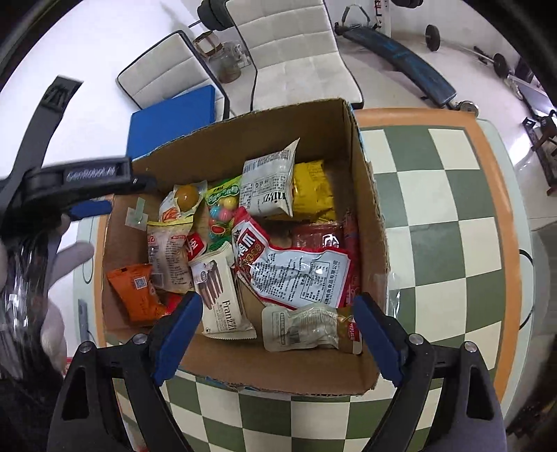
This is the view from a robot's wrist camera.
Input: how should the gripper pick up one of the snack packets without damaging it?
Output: Pinch it gently by a sealed edge and lift slowly so the wrapper doesn't tear or its contents get crushed.
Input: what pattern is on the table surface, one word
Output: Checkered
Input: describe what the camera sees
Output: An open cardboard box full of assorted packaged items sits on a green and white checkered table, with gripper parts at the edges and chairs and gym equipment behind.
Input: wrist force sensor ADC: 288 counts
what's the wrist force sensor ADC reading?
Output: 288 counts
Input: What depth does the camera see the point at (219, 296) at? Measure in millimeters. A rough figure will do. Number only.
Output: 237
